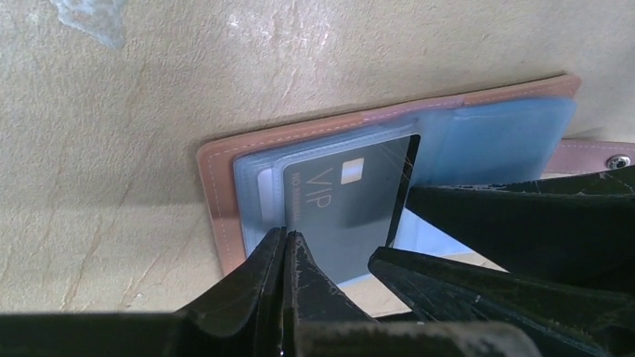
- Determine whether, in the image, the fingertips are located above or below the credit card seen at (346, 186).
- In the image, the fingertips are below the credit card seen at (346, 186).
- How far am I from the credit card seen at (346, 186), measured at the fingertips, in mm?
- Close to 30mm.
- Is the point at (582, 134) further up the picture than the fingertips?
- Yes.
